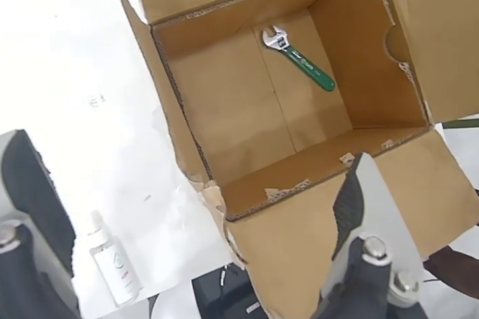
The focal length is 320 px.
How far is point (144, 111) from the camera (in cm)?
49.6
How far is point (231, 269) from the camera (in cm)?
93.3
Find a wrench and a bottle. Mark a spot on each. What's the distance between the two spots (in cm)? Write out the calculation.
Wrench: at (297, 57), depth ≈ 52.1 cm
Bottle: at (112, 259), depth ≈ 45.5 cm
Difference across the image ≈ 42.3 cm
Depth difference = 52.1 − 45.5 = 6.6 cm
Straight-line distance = √(difference across the image² + depth difference²) = √(42.3² + 6.6²) = 42.8 cm
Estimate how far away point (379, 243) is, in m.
0.086
